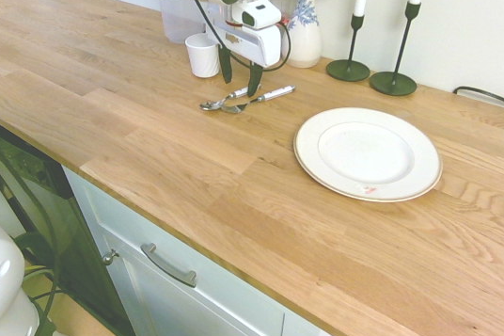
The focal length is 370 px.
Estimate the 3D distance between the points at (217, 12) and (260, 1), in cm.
10.9
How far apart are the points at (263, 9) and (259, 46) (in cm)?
6.7
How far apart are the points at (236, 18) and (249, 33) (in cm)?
4.1
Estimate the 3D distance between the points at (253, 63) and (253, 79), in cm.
3.7
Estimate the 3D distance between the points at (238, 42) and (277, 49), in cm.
9.0
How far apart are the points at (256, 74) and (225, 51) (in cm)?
10.0
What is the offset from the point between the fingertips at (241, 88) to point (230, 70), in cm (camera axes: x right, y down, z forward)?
-2.4, -4.2, 0.8
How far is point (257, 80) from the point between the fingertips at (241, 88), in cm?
7.0
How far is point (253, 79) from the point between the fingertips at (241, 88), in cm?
7.3
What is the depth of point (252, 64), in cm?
76.2
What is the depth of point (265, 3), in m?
0.701
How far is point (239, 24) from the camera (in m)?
0.722
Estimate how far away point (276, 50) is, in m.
0.715
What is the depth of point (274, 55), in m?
0.715
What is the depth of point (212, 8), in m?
0.775
